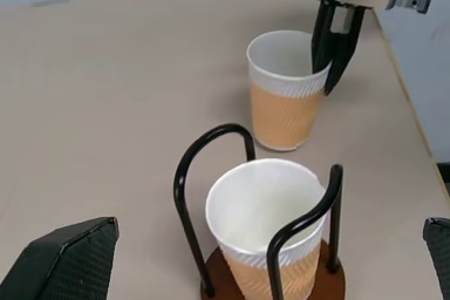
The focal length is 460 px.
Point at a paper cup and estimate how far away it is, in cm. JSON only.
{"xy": [285, 87], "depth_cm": 35.9}
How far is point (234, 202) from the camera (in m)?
0.289
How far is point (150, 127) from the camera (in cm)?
47.2
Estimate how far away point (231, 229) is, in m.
0.290
